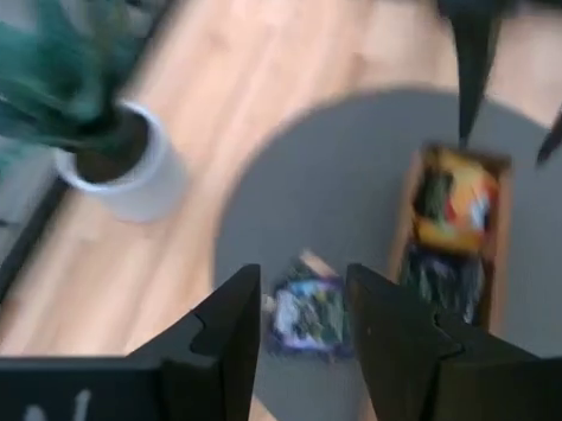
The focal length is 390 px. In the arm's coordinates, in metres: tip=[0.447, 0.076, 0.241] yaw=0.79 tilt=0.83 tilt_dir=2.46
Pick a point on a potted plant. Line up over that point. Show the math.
Potted plant: at (55, 70)
Going straight down, the gripper lands at: (314, 370)
Gap right in the picture ≈ -0.163 m
Gap up in the picture ≈ 0.174 m
Picture right, in the arm's axes = (cos(yaw), sin(yaw)) = (cos(0.79), sin(0.79)) = (0.704, 0.710)
Picture up, in the arm's axes = (-sin(yaw), cos(yaw)) = (-0.710, 0.704)
Move = gap right * picture right + gap up * picture up = -0.163 * (0.704, 0.710) + 0.174 * (-0.710, 0.704) = (-0.238, 0.007) m
Goal = tip + move = (0.447, 0.076) + (-0.238, 0.007) = (0.209, 0.083) m
Length of the move = sqrt((-0.238)^2 + 0.007^2) = 0.238 m
Lined up already (within 0.02 m)? 0.238 >= 0.02, so no
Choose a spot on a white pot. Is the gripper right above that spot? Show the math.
White pot: at (141, 195)
Going straight down, the gripper lands at: (314, 370)
Gap right in the picture ≈ -0.144 m
Gap up in the picture ≈ 0.143 m
Picture right, in the arm's axes = (cos(yaw), sin(yaw)) = (cos(0.79), sin(0.79)) = (0.704, 0.710)
Picture up, in the arm's axes = (-sin(yaw), cos(yaw)) = (-0.710, 0.704)
Move = gap right * picture right + gap up * picture up = -0.144 * (0.704, 0.710) + 0.143 * (-0.710, 0.704) = (-0.203, -0.002) m
Goal = tip + move = (0.447, 0.076) + (-0.203, -0.002) = (0.244, 0.074) m
Length of the move = sqrt((-0.203)^2 + (-0.002)^2) = 0.203 m
Lined up (within 0.02 m)? 0.203 >= 0.02, so no
